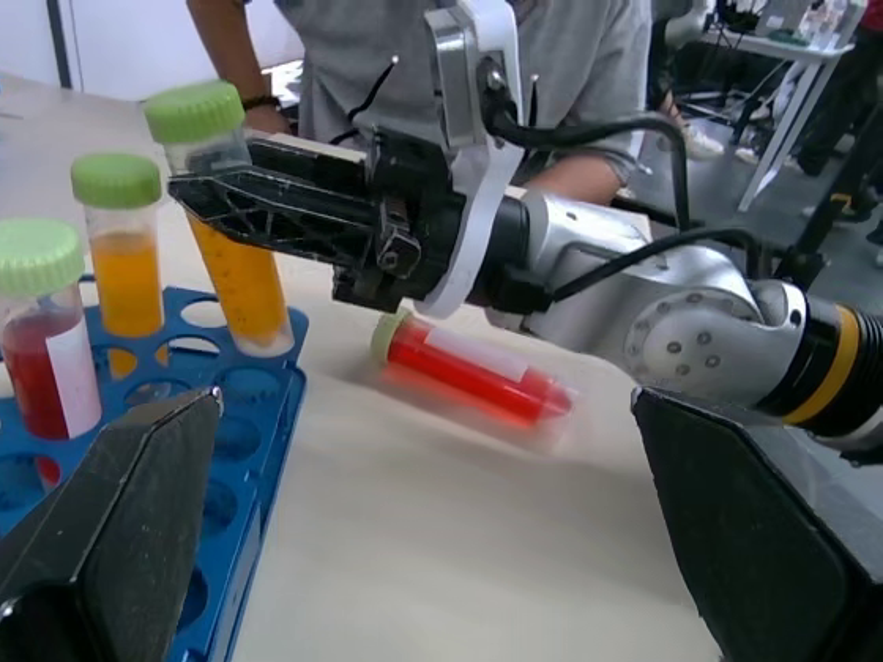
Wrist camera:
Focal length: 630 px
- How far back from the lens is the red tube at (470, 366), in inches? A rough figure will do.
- 13 inches
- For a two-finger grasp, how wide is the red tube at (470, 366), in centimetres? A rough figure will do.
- 3 centimetres
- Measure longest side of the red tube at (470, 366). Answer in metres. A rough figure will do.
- 0.11 metres
